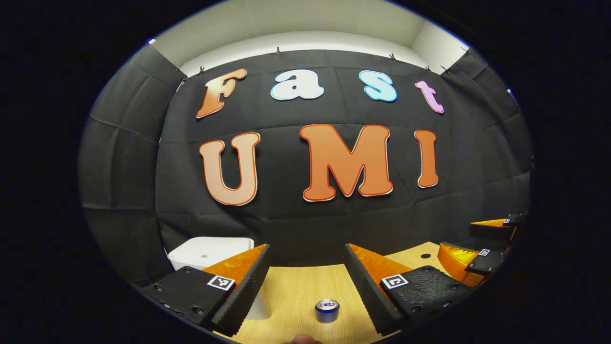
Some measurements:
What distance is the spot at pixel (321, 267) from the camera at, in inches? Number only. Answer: 25.4
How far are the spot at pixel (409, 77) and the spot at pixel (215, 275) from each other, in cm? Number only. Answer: 112.6
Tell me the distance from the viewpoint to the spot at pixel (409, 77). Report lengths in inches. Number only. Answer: 22.4
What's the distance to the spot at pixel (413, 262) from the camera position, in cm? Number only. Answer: 48.2
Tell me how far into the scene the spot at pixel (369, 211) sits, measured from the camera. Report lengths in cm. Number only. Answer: 58.2
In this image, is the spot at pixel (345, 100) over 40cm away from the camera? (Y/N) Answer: Y
